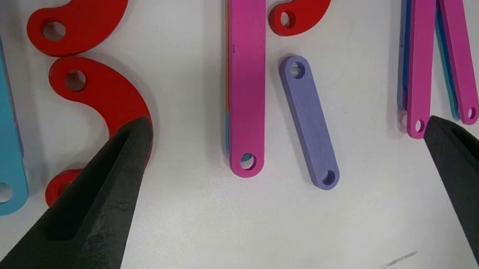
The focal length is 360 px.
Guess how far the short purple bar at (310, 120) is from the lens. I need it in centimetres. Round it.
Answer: Looking through the camera, the short purple bar at (310, 120) is about 21 centimetres away.
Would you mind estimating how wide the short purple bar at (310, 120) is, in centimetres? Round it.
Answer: The width across the short purple bar at (310, 120) works out to 2 centimetres.
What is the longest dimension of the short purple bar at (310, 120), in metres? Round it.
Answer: The actual length of the short purple bar at (310, 120) is close to 0.09 metres.
